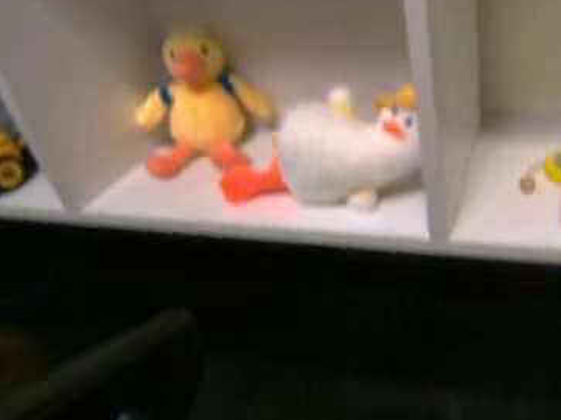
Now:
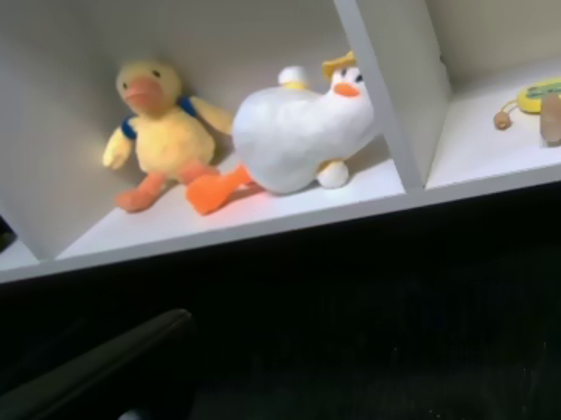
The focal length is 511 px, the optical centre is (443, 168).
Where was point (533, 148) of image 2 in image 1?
[553, 225]
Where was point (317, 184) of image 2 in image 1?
[346, 202]
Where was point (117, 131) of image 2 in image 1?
[154, 93]
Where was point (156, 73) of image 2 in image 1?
[203, 50]
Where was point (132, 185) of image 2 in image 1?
[159, 145]
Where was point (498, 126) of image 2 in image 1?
[522, 189]
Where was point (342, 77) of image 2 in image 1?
[393, 115]
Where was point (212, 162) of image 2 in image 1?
[239, 140]
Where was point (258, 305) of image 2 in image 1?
[262, 290]
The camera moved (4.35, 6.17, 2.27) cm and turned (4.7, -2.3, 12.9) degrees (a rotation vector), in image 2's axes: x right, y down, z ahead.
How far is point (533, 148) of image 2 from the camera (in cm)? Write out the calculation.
Same point in image 1: (553, 225)
Lens distortion: small
Without the rotation = (553, 225) rotated by (-4.7, 2.3, -12.9) degrees = (591, 239)
Parallax in y = 239 - 148 = 91 px
Pixels from centre = 239 - 168 = 71 px
Depth = (focal length × move down - pixels from centre × move ahead) / parallax = (511 × 6.17 - 71 × 2.27) / 91 = (3152.87 - 161.17) / 91 = 2991.7 / 91 = 32.9 cm
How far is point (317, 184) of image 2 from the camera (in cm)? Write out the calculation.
Same point in image 1: (346, 202)
Lens distortion: small
Without the rotation = (346, 202) rotated by (-4.7, 2.3, -12.9) degrees = (381, 262)
Parallax in y = 262 - 184 = 78 px
Pixels from centre = 262 - 168 = 94 px
Depth = (focal length × move down - pixels from centre × move ahead) / parallax = (511 × 6.17 - 94 × 2.27) / 78 = (3152.87 - 213.38) / 78 = 2939.49 / 78 = 37.7 cm
